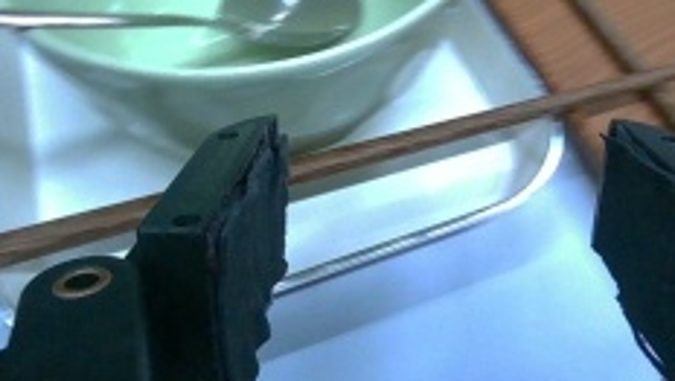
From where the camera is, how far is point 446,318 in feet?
0.539

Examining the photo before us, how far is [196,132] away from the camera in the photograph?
14.4cm

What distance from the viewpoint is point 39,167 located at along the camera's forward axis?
188mm

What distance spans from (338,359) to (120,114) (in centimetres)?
7.8

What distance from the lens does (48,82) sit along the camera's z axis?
20.4 centimetres

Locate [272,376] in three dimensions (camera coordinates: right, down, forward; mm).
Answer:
(-15, 45, 158)

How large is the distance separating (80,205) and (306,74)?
0.093m

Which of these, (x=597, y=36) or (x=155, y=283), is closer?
(x=155, y=283)

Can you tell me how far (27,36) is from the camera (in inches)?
4.98

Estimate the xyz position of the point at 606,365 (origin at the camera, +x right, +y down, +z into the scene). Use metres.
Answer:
(0.067, 0.044, 0.156)

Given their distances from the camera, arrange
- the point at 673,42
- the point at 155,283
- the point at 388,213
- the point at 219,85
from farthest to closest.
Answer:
the point at 673,42 → the point at 388,213 → the point at 219,85 → the point at 155,283

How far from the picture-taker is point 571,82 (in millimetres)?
199

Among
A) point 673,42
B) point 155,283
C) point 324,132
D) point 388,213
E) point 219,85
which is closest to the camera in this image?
point 155,283

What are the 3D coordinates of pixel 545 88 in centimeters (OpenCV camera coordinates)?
(6.5, -3.2, 19.0)

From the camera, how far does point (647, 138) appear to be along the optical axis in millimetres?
90

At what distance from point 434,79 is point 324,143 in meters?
0.056

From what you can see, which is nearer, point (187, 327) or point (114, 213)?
point (187, 327)

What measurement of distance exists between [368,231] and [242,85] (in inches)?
2.67

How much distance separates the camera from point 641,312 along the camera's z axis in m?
0.088

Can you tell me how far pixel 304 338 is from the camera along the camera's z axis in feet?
0.532

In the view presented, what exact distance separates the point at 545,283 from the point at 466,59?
0.078 m

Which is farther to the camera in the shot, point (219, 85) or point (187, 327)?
point (219, 85)

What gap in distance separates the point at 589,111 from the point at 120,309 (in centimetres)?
16.5
